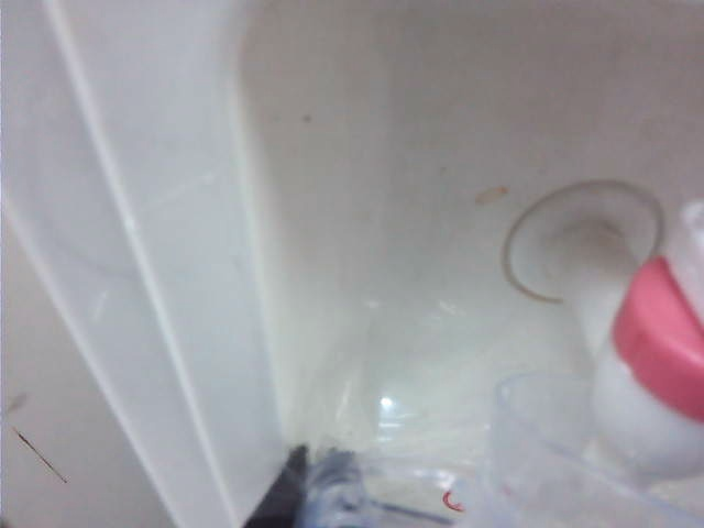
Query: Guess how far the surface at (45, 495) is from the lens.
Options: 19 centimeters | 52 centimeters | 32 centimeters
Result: 19 centimeters
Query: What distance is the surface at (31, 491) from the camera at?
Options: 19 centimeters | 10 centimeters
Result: 19 centimeters
